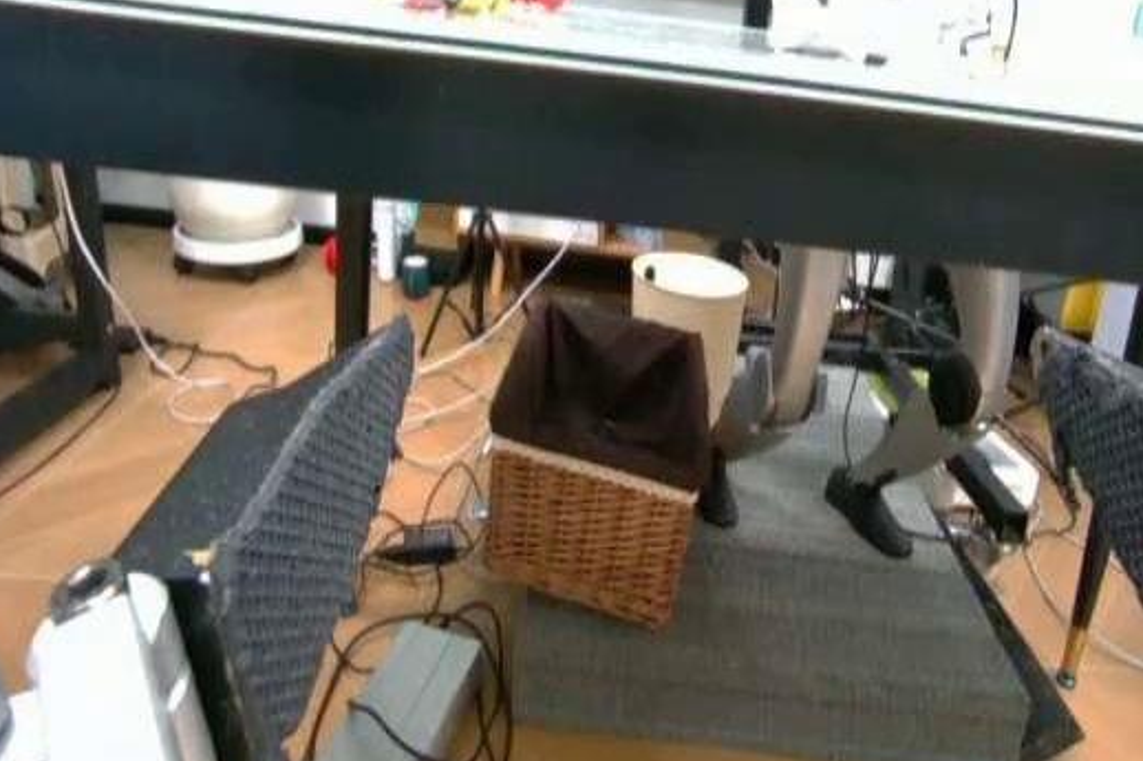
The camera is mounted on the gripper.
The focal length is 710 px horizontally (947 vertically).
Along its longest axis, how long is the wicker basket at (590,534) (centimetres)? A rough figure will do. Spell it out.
twenty-eight centimetres
